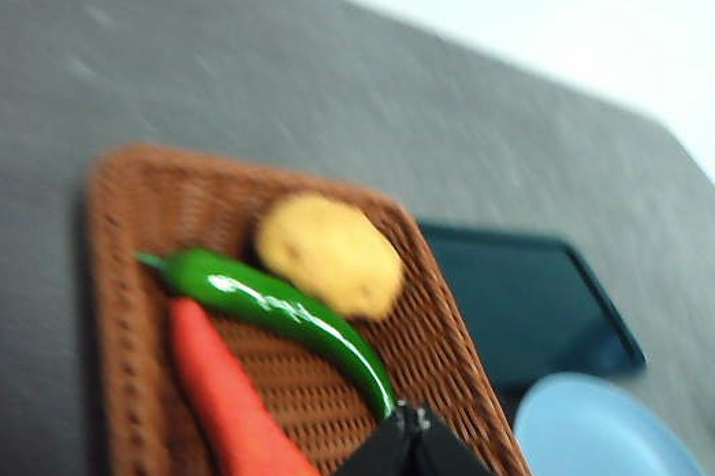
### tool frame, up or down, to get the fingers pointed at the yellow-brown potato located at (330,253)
The gripper should go down.

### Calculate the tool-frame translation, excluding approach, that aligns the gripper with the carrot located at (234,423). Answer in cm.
To center the carrot located at (234,423) on the tool axis, the gripper moves 8.0 centimeters to the left and 7.9 centimeters down.

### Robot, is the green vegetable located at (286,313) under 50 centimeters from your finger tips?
yes

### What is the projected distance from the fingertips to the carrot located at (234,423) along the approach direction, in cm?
12.8 centimeters.

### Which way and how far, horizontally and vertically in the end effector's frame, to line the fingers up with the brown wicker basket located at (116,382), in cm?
The gripper should go 11.3 centimeters to the left and 4.2 centimeters down.

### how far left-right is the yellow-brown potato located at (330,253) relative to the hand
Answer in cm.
4.5 centimeters to the left, more or less.

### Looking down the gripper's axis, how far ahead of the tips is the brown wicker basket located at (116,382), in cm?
About 9.8 centimeters, forward only.

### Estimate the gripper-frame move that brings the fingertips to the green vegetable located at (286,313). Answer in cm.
The fingertips will meet the green vegetable located at (286,313) after a gripper-frame move of 6.9 centimeters to the left, 5.4 centimeters down and 19.9 centimeters forward.

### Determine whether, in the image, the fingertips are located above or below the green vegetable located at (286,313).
In the image, the fingertips are below the green vegetable located at (286,313).

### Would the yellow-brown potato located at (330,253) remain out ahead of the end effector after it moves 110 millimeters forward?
yes

